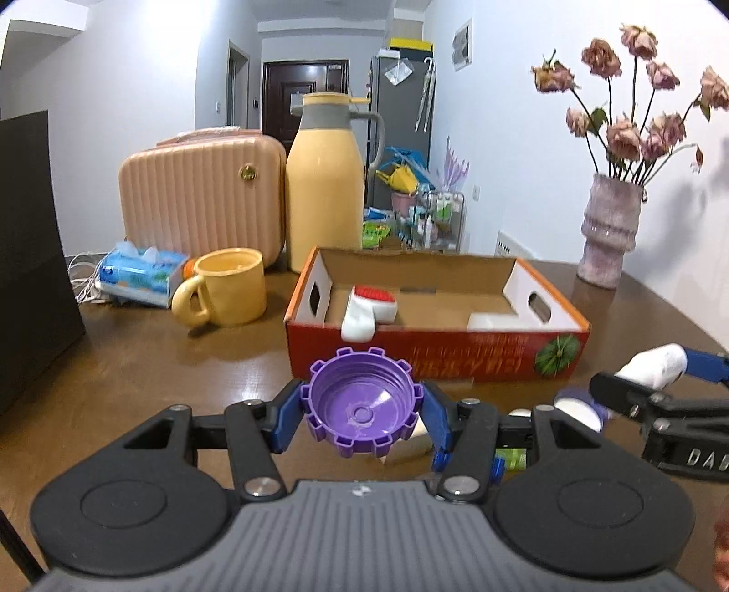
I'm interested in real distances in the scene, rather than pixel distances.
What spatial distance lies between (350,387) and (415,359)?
0.179 meters

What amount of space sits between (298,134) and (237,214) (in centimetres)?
16.6

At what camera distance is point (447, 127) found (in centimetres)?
230.4

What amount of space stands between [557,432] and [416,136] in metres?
3.126

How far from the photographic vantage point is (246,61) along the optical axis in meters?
3.138

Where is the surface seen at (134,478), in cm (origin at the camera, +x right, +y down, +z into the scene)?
(-4.8, 3.6, 5.2)

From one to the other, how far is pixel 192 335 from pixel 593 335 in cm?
57.4

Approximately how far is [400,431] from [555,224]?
4.180ft

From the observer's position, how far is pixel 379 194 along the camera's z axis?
303.1 cm

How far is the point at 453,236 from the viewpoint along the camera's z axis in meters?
2.143

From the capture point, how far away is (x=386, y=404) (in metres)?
0.148

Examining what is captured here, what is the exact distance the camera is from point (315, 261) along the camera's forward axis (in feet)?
1.528

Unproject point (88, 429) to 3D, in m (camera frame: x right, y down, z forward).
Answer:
(-0.271, 0.124, 0.237)

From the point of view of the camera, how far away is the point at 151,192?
1.564 feet

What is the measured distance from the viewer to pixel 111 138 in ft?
6.818

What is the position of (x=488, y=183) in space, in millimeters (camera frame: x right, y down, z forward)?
(682, -661, 1698)

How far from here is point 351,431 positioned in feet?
0.454

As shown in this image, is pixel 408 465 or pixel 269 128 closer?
pixel 408 465

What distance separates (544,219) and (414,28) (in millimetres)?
3034

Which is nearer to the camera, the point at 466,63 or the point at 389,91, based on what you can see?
the point at 466,63

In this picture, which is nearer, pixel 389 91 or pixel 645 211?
pixel 645 211

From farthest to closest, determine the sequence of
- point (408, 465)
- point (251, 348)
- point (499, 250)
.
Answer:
point (499, 250)
point (251, 348)
point (408, 465)

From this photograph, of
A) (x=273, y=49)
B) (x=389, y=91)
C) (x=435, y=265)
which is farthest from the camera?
(x=273, y=49)
